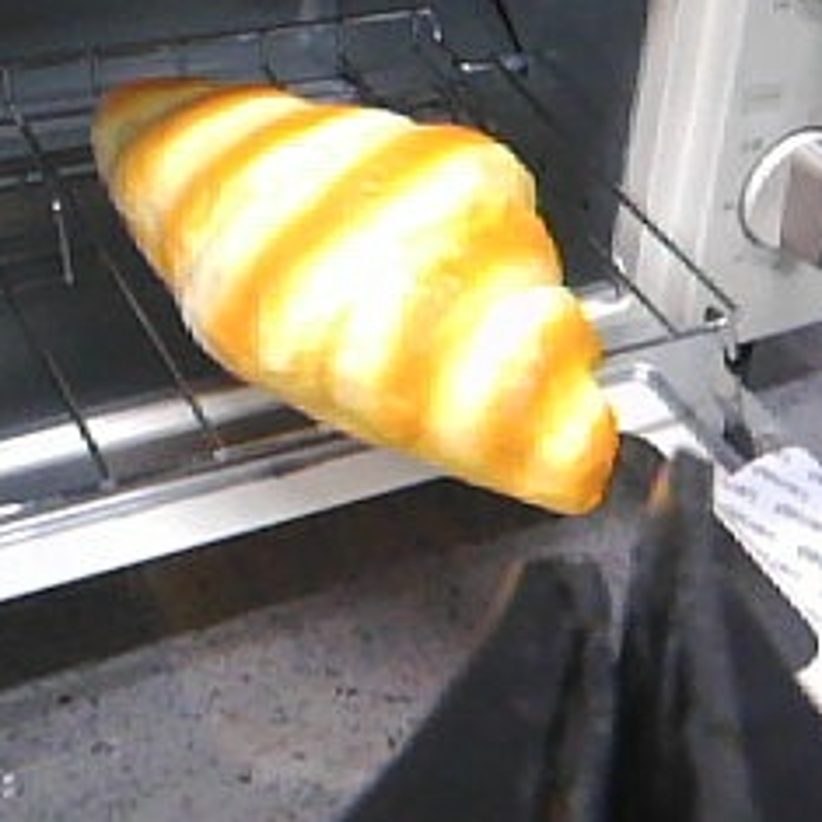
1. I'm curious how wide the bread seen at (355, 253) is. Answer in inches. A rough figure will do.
Something like 3 in.
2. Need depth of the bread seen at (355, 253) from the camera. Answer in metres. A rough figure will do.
Roughly 0.35 m from the viewpoint.
